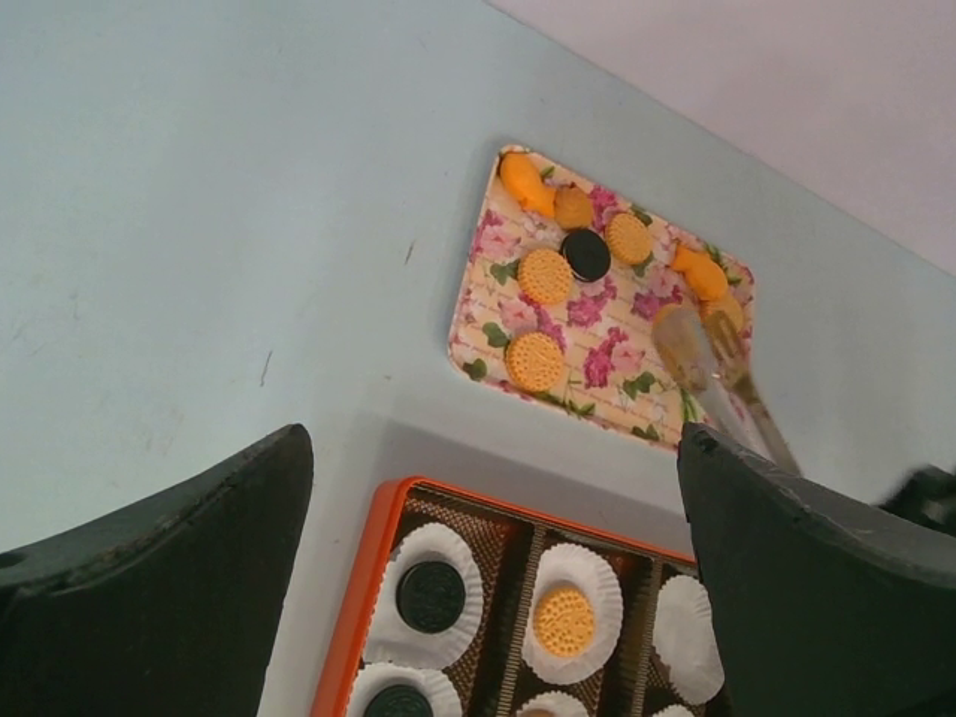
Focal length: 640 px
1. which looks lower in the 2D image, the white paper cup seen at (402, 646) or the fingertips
The white paper cup seen at (402, 646).
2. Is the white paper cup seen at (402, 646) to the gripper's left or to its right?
Left.
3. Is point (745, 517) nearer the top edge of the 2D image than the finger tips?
No.
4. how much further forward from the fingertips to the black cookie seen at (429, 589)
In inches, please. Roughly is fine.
3 in.
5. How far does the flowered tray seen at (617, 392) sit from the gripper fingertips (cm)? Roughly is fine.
41 cm.
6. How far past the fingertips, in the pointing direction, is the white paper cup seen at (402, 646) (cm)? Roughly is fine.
4 cm.
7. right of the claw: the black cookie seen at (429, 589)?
No.
